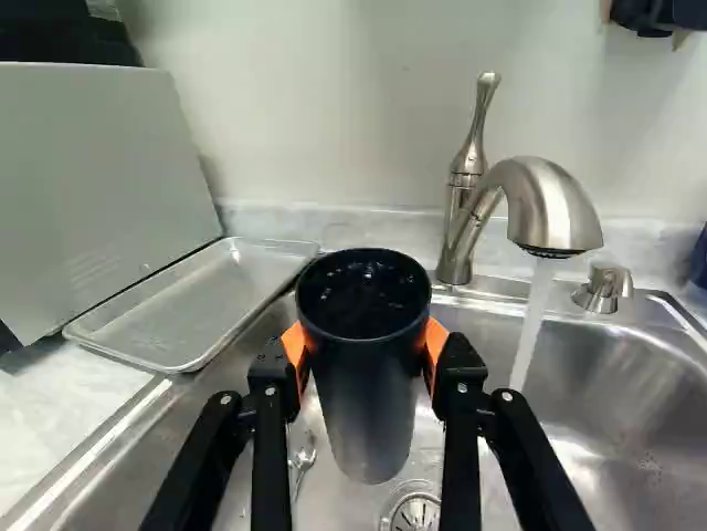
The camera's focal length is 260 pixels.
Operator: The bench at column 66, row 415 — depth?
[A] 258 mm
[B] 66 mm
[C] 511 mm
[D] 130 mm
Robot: A
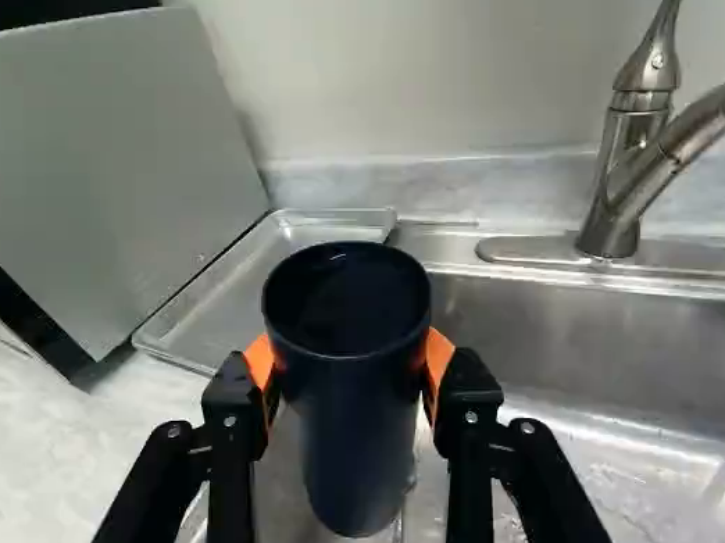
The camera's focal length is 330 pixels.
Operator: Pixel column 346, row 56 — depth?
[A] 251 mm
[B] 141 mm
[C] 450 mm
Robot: C
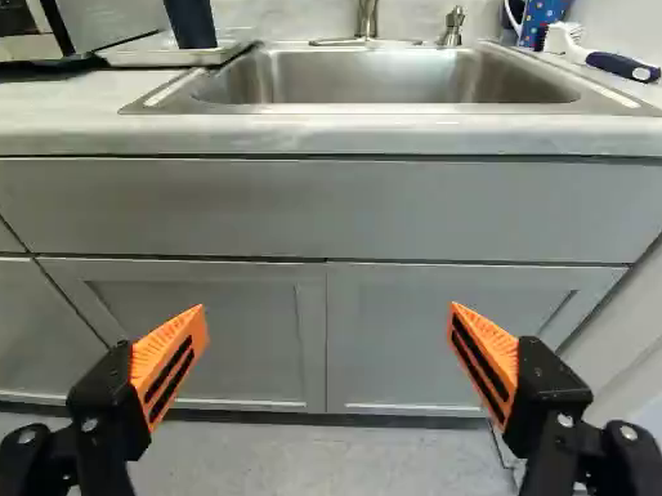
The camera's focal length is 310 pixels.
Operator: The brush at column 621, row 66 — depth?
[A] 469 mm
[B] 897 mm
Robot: A
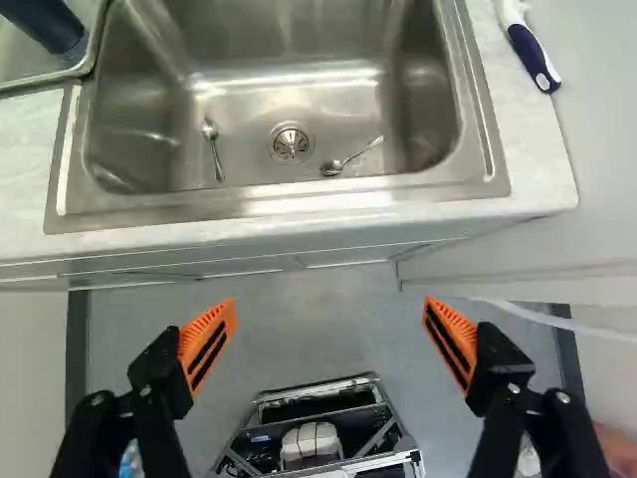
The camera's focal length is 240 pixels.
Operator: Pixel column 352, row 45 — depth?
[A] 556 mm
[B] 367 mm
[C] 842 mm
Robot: A
